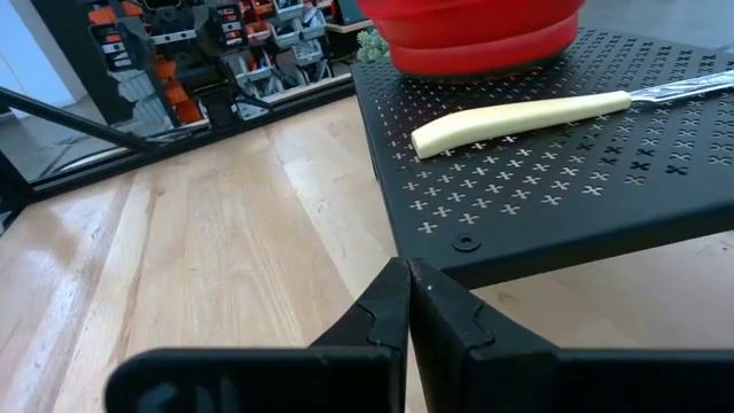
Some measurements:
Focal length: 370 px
Quick one: depth of the stand at 551,195? Answer in cm. Tell me briefly.
Maybe 13.9 cm.
At what distance from the camera does the spot at pixel 460,109 appear? Answer in cm. Tell me briefly.
It's about 22.4 cm away.
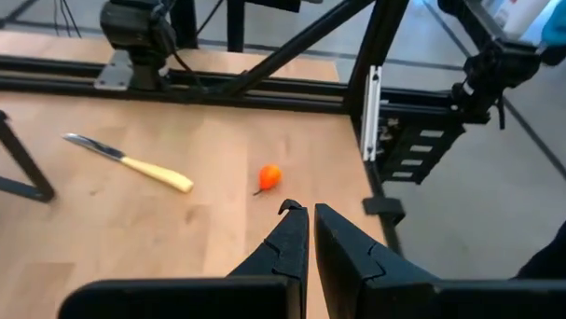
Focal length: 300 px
Quick one: depth of the short stem at 257,193? Answer in cm. Tell me briefly.
Maybe 41.9 cm.
At what distance from the camera does the spot at pixel 28,47 appear? Answer in cm. Tell me briefly.
It's about 55.8 cm away.
